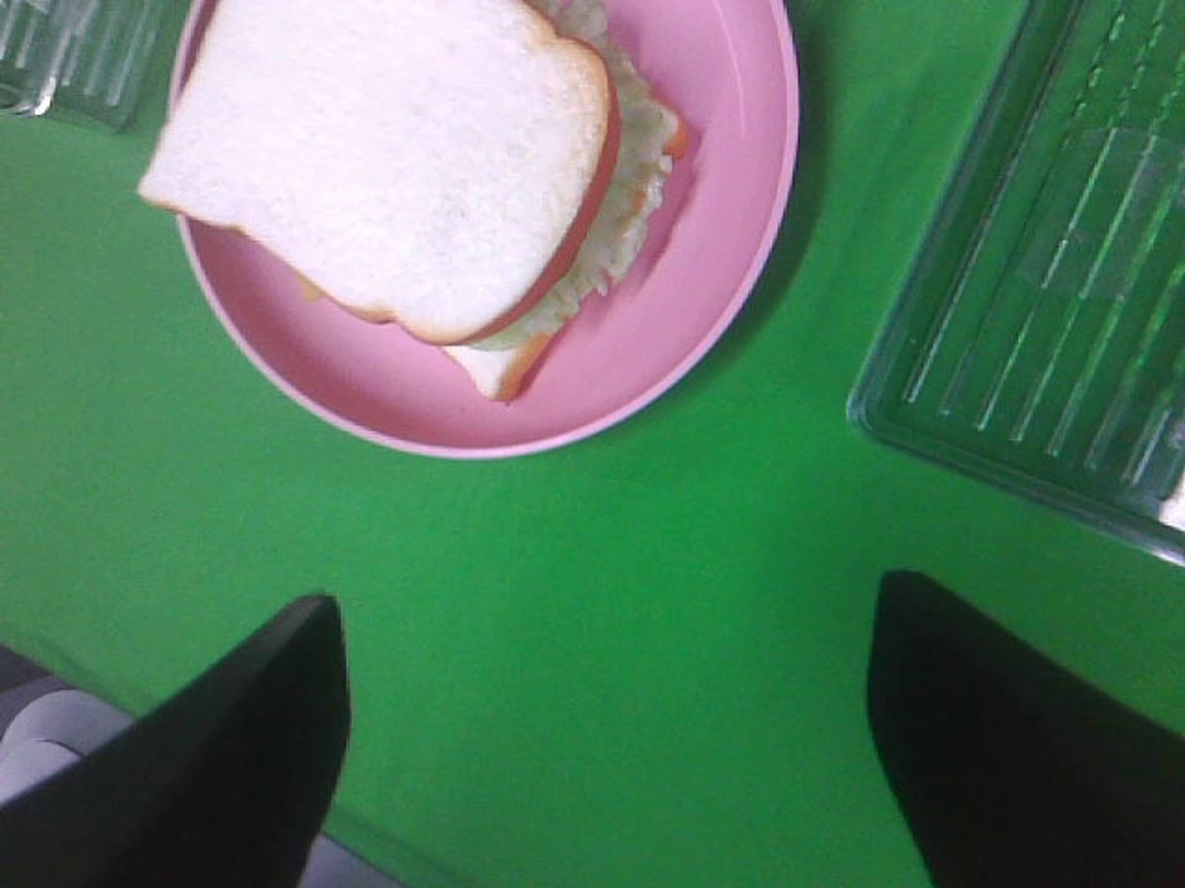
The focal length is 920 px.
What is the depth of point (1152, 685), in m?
0.28
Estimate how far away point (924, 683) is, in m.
0.10
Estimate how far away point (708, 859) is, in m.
0.31
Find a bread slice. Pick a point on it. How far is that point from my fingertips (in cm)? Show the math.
Where the fingertips would meet: pixel (594, 651), depth ≈ 12.0 cm
Bread slice: pixel (417, 148), depth ≈ 26.6 cm
Ahead = object depth - fingertip depth = 26.6 - 12.0 = 14.6 cm
Right of the fingertips ≈ -5.0 cm
Down from the fingertips ≈ -10.6 cm
Total distance = sqrt(ahead^2 + right^2 + down^2) = sqrt(14.6^2 + (-5.0)^2 + (-10.6)^2) = 18.7 cm
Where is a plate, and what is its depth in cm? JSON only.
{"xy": [717, 56], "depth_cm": 29.1}
